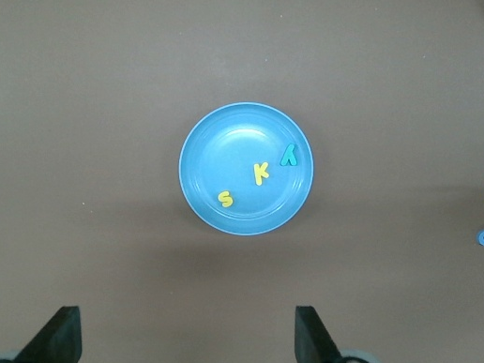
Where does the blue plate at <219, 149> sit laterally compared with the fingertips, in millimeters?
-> right 20 millimeters
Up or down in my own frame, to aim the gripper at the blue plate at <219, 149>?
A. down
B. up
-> B.
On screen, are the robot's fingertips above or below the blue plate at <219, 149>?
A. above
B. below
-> B.
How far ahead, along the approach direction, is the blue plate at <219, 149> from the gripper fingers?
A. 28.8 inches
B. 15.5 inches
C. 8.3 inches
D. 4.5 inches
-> B.
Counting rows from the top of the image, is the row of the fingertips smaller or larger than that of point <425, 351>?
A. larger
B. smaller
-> B.
